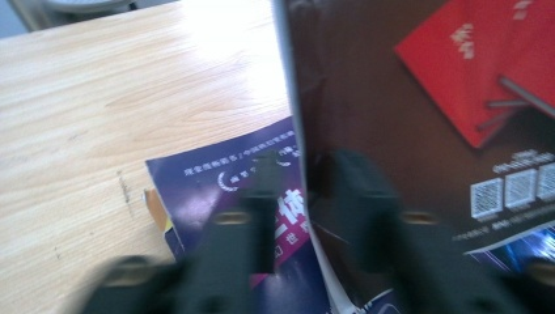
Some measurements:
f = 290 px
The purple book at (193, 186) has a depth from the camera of 15 cm.
